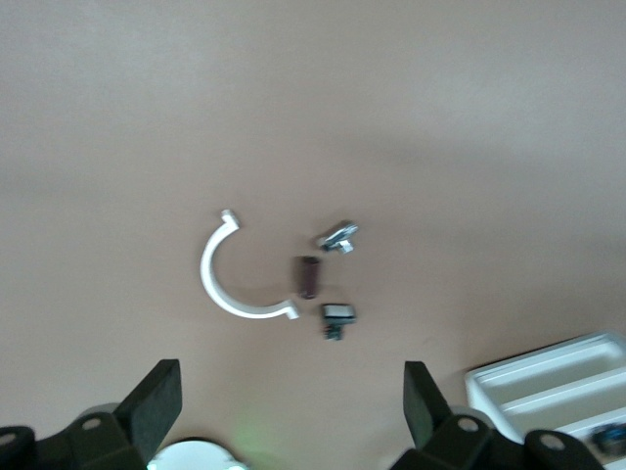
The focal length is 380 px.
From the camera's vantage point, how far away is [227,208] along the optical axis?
548mm

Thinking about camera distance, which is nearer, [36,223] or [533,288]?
[36,223]

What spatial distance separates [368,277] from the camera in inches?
24.15

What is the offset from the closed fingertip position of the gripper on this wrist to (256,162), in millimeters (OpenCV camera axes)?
(-73, -170, 366)

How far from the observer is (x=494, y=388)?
0.695 meters

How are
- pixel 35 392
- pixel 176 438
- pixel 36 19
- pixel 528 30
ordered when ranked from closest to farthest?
1. pixel 36 19
2. pixel 528 30
3. pixel 35 392
4. pixel 176 438

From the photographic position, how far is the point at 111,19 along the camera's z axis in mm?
451

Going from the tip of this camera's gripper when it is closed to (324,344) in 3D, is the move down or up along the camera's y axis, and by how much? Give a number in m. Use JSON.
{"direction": "down", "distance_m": 0.117}

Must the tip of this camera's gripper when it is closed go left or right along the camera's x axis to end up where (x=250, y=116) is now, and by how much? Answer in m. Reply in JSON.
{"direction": "left", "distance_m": 0.077}

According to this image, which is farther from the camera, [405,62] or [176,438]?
[176,438]

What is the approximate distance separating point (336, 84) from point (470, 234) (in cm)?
31.4

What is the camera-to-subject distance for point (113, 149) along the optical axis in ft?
1.648

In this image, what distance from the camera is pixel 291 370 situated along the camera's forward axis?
2.167 feet

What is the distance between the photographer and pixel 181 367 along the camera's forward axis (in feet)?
2.077

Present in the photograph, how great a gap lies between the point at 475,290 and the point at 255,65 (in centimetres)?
49.6

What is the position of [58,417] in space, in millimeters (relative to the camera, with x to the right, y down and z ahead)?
(-439, 304, 640)

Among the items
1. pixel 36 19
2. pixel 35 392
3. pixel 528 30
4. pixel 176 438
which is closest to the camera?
pixel 36 19

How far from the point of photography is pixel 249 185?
21.25 inches

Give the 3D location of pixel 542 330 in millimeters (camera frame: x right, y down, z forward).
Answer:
(418, 169, 695)

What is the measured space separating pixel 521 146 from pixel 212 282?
509mm

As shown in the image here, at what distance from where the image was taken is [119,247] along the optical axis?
55.0cm

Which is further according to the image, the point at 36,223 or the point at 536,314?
the point at 536,314

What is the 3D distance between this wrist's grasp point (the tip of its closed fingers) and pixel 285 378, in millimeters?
535

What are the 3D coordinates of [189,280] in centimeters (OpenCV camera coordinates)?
(-19.4, 6.3, 58.0)

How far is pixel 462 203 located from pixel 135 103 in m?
0.486

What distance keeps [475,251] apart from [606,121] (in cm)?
27.0

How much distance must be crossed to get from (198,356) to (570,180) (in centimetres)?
66.6
